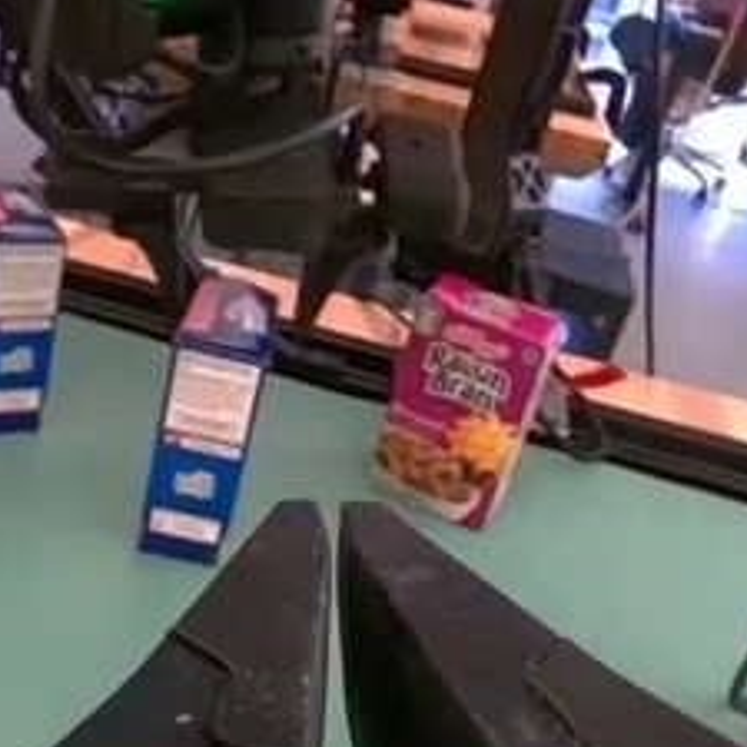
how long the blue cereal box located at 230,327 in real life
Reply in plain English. That's around 136mm.
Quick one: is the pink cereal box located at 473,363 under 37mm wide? No.
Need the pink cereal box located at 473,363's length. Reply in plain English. That's around 123mm.
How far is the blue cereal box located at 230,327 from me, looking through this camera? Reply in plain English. The blue cereal box located at 230,327 sits about 488mm away.
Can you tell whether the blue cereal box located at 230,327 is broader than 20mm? Yes.
